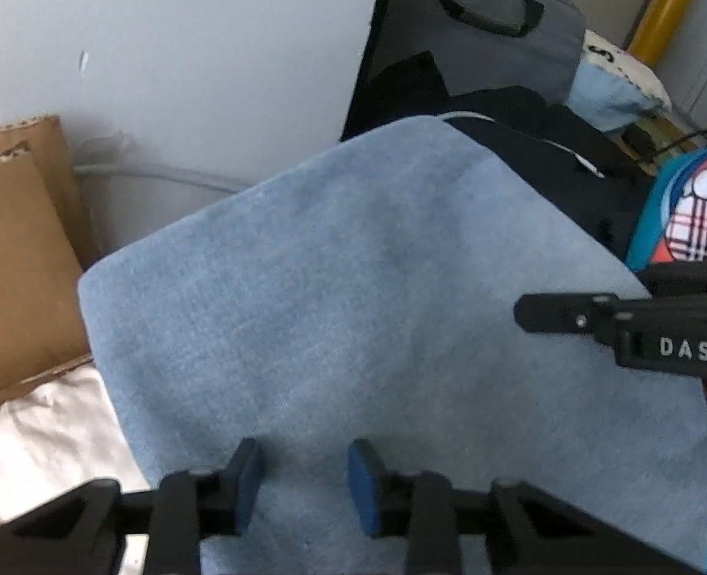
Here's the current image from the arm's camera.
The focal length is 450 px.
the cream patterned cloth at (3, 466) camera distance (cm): 19.7
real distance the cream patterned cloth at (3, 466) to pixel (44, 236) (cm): 14.9
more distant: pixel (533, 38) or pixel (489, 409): pixel (533, 38)
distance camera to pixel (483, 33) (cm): 49.1
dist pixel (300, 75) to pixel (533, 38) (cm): 41.1
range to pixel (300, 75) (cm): 28.0
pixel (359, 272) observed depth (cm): 17.0
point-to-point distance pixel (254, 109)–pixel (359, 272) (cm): 17.2
